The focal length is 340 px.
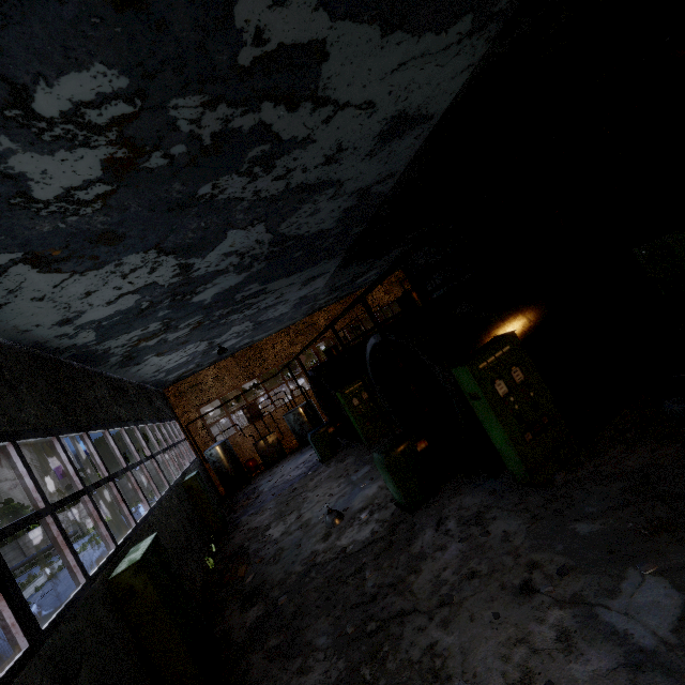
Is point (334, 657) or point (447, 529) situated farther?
point (447, 529)

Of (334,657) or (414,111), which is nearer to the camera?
(334,657)

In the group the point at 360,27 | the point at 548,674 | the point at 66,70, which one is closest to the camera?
the point at 66,70

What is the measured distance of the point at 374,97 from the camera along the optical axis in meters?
5.35

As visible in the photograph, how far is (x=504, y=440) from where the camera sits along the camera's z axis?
6004mm

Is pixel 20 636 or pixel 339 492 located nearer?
pixel 20 636

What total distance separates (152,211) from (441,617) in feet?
22.8

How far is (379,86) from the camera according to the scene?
516 centimetres

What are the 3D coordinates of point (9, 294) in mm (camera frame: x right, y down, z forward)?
(-4947, -707, 5082)

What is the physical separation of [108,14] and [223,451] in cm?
1867

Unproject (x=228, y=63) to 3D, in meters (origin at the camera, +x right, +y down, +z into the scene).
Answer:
(-1.19, -2.90, 3.57)

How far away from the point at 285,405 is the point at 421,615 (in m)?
17.3

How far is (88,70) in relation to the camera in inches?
116

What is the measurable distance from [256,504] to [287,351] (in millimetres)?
10052

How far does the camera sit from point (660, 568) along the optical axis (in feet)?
12.0

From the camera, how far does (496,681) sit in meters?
3.52

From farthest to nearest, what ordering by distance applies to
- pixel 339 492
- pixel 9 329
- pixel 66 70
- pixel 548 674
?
1. pixel 339 492
2. pixel 9 329
3. pixel 548 674
4. pixel 66 70

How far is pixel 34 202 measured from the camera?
388cm

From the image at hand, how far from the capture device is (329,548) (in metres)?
7.76

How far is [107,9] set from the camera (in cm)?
264

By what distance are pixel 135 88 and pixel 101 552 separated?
3076 cm

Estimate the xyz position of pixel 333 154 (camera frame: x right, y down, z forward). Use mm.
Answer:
(-166, -3419, 6234)

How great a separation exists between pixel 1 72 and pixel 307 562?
885cm
